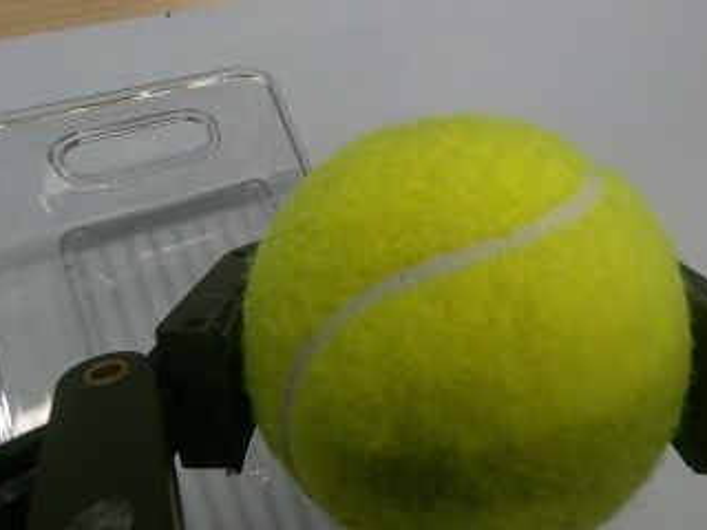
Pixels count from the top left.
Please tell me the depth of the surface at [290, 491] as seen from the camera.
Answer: 194 millimetres
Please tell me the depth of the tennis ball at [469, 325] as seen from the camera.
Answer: 55 millimetres
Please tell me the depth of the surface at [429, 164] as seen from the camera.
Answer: 61 millimetres
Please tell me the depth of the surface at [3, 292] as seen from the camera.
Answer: 211 millimetres
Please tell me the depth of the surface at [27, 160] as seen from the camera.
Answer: 170 millimetres
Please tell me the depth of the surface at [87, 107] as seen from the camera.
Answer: 158 millimetres
